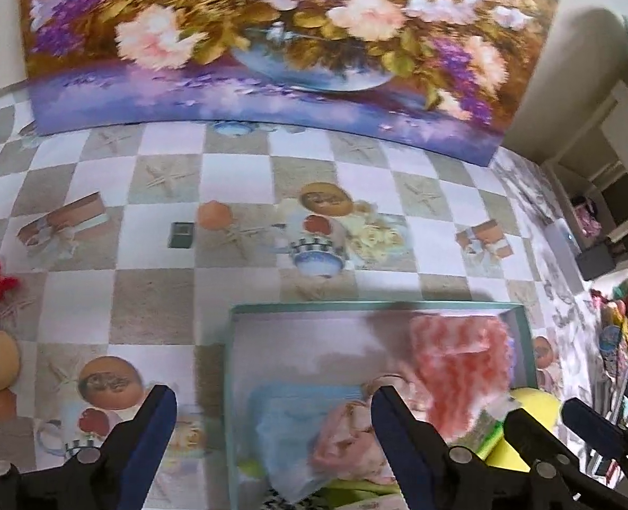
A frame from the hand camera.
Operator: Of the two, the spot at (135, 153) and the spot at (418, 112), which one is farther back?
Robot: The spot at (418, 112).
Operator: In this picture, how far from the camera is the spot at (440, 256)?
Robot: Approximately 31.1 centimeters.
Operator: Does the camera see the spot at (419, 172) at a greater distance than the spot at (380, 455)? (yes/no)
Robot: Yes.
